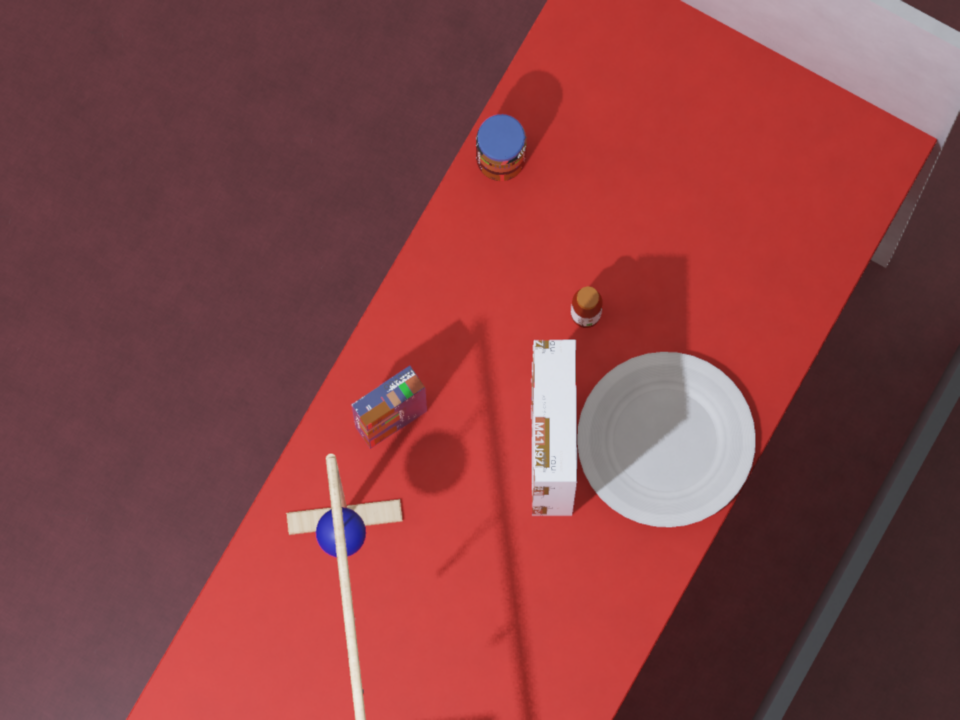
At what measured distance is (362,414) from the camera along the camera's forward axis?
513.1cm

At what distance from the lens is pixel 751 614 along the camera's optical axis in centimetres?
605.7

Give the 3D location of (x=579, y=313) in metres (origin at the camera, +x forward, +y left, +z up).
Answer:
(5.260, -0.139, 0.065)

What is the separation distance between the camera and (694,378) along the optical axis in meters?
5.308

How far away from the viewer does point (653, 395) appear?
5311 millimetres

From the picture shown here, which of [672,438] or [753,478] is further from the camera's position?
[753,478]

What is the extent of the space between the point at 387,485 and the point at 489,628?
248 mm

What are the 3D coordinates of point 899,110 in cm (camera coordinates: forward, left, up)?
(536.2, -59.9, 35.6)

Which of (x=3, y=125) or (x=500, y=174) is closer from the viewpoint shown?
(x=500, y=174)

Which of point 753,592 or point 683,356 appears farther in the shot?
point 753,592

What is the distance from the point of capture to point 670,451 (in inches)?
208.44

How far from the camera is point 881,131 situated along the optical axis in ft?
17.690

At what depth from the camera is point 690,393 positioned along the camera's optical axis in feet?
17.421

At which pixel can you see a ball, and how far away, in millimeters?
[350, 530], 4911 millimeters

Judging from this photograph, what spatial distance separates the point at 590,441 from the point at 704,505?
184 millimetres

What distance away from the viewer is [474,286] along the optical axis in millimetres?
5347

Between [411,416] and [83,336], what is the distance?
1.047 m

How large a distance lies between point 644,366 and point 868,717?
0.990 m
